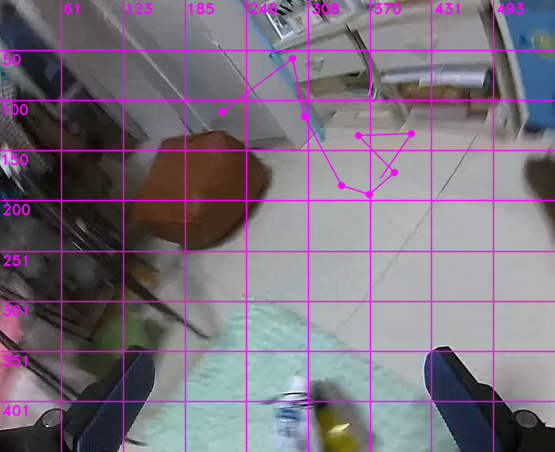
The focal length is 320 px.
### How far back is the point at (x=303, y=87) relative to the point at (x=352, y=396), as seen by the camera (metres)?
0.738 m.

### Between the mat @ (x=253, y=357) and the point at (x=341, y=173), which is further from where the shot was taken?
The point at (x=341, y=173).

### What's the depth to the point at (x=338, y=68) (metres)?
1.065 m.

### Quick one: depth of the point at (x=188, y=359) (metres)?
0.886 m.

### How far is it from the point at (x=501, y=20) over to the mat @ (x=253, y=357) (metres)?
1.060 m.

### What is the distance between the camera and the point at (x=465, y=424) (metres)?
0.074 m.

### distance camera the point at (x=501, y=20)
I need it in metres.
0.535 m.

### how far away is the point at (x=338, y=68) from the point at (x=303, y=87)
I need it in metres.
0.240 m.

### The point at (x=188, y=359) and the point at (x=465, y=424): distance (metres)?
0.938 m.

